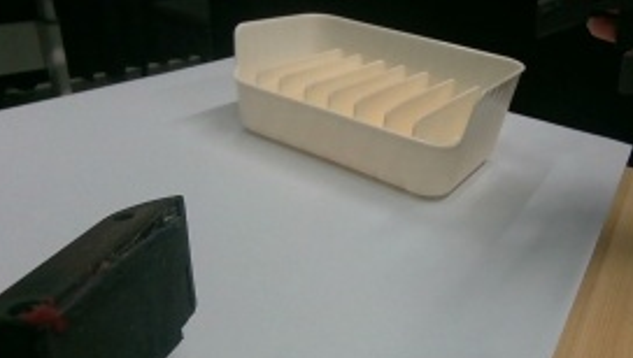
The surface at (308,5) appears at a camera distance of 1.3 m.
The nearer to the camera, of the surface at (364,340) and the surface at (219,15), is the surface at (364,340).
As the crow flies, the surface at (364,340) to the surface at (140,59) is 2.5 m.
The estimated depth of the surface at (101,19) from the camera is 2.4 m.
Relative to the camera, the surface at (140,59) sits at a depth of 2.6 m.
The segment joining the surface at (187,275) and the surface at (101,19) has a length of 2.5 m.
